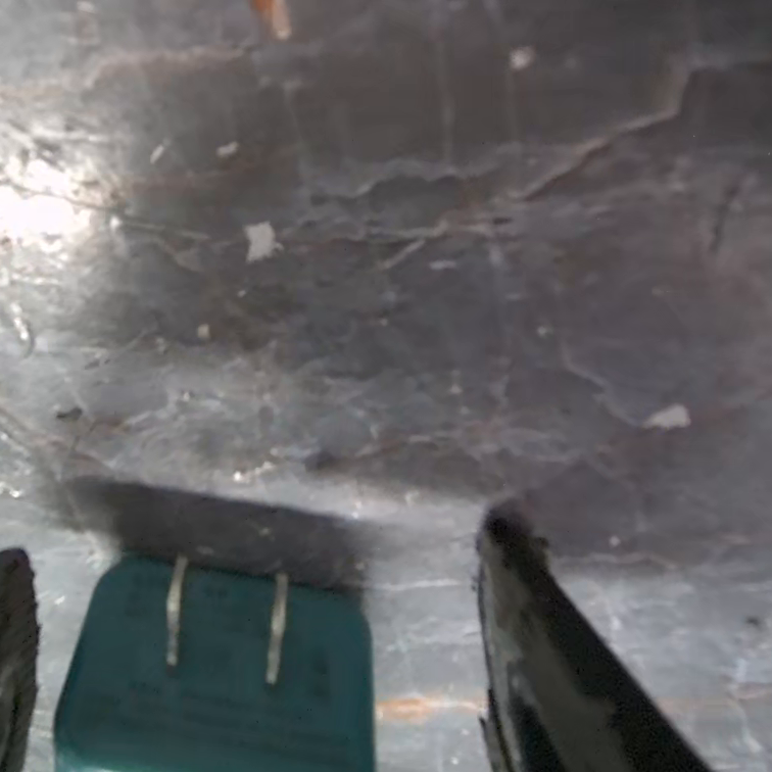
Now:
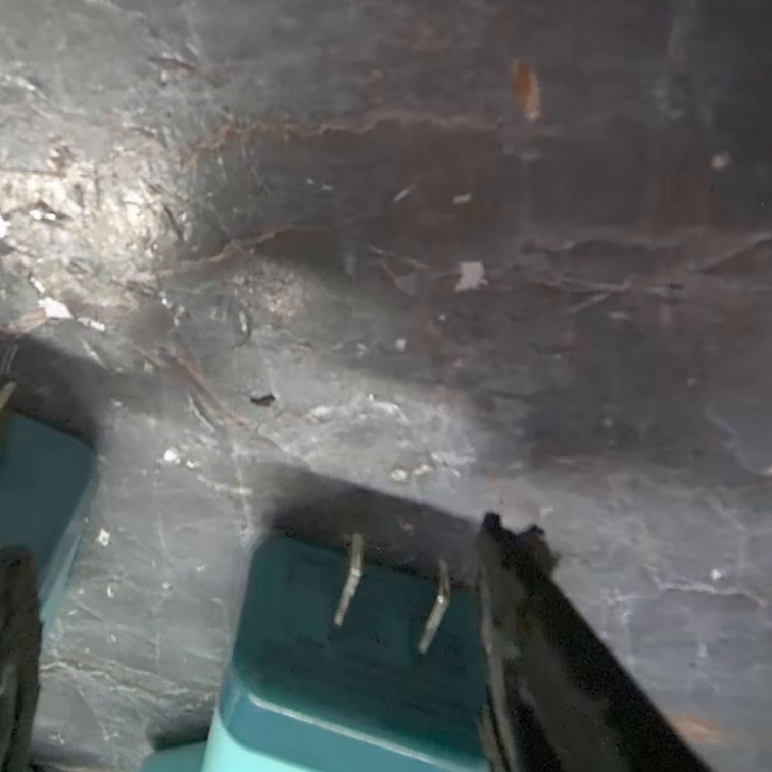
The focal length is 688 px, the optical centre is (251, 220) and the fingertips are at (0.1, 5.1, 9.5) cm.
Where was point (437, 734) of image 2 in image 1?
out of view
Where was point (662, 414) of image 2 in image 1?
[516, 371]
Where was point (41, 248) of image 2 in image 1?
out of view
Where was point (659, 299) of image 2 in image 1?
[484, 239]
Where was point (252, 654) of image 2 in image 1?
[78, 713]
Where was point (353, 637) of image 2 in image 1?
[196, 672]
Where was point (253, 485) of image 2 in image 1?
[88, 508]
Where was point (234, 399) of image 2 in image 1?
[39, 417]
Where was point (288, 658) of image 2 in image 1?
[116, 711]
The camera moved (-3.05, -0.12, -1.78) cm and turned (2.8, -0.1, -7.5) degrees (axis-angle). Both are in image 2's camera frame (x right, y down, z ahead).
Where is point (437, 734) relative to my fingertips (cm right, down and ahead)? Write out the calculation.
Same point in image 1: out of view, so can't triangulate
Depth: about 9.7 cm
Right of the camera: about 2.7 cm
Down from the camera: about 6.8 cm
From the fingertips = (right, down, depth) - fingertips = (2.7, 6.8, 9.7) - (0.1, 5.1, 9.5) = (2.6, 1.7, 0.2) cm
Is that point where the fingertips would close? maybe
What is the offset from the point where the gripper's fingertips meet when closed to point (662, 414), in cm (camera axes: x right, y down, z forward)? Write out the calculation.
Same point in image 1: (516, 371)
Lens distortion: small
With the camera's turn undone = (516, 371) rotated by (-2.8, 0.1, 7.5) degrees = (496, 441)
Disparity in x = 496 - 662 = -166 px
Pixels from centre = 496 - 251 = 245 px
Depth = (focal length * move right - pixels from centre * move ahead) / disparity = (688 * (-3.05) - 245 * (-1.78)) / (-166) = (-2098.4 - (-436.1)) / (-166) = -1662.3 / (-166) = 10.0 cm
Right of the camera: about 6.0 cm
Down from the camera: about 2.6 cm
From the fingertips = (right, down, depth) - fingertips = (6.0, 2.6, 10.0) - (0.1, 5.1, 9.5) = (5.9, -2.5, 0.5) cm
Is that point where the fingertips would close? no
